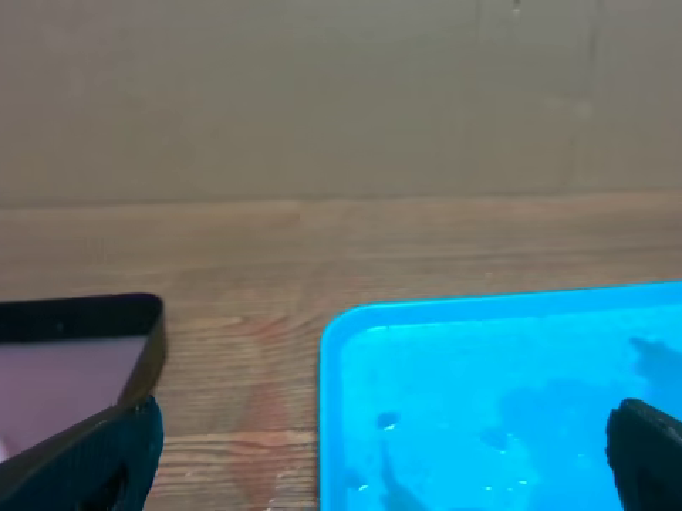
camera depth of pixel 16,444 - 29.7 centimeters.
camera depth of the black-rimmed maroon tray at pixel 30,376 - 34.7 centimeters.
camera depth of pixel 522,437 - 27.5 centimeters.
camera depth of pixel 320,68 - 55.0 centimeters.
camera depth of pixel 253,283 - 45.0 centimeters.
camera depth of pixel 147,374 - 32.2 centimeters.
